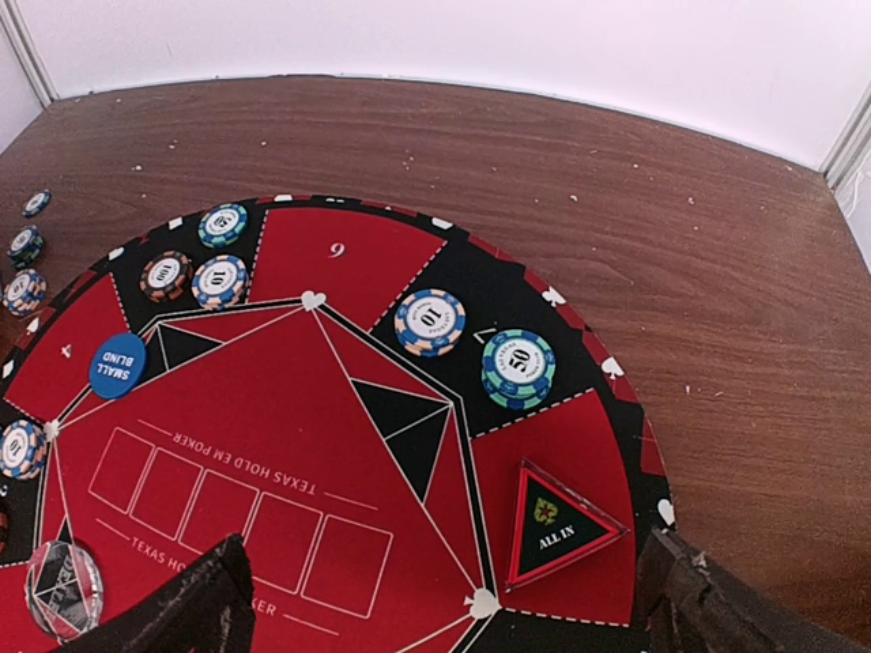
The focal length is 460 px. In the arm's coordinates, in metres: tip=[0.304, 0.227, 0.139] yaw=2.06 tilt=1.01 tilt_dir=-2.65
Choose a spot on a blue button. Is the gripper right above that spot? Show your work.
Blue button: at (119, 361)
Going straight down, the gripper lands at: (448, 585)
Offset right in the image ≈ -0.216 m
Offset up in the image ≈ 0.116 m
Image right, in the arm's axes = (cos(yaw), sin(yaw)) = (cos(2.06), sin(2.06)) = (-0.470, 0.883)
Image up, in the arm's axes = (-sin(yaw), cos(yaw)) = (-0.883, -0.470)
Move = offset right × image right + offset up × image up = -0.216 × (-0.470, 0.883) + 0.116 × (-0.883, -0.470) = (-0.001, -0.245) m
Goal = tip + move = (0.304, 0.227) + (-0.001, -0.245) = (0.303, -0.018) m
Distance to move = √((-0.001)² + (-0.245)²) = 0.245 m
Lined up (within 0.02 m)? 0.245 ≥ 0.02, so no
